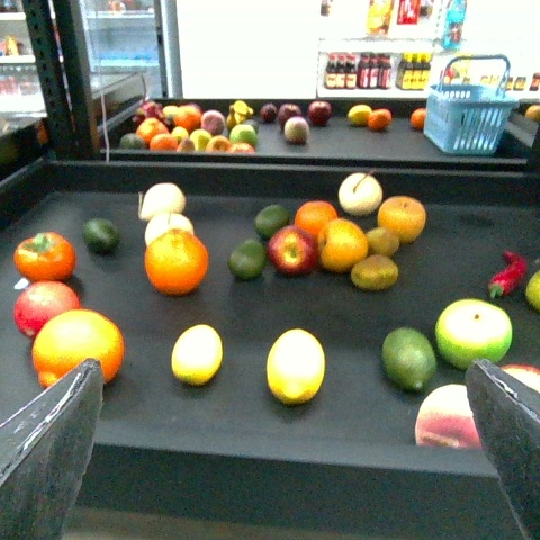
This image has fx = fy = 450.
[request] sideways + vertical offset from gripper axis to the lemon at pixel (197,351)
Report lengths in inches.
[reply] 2.5 inches left and 10.6 inches down
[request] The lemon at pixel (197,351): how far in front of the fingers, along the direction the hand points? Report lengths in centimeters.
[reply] 33.3 centimeters
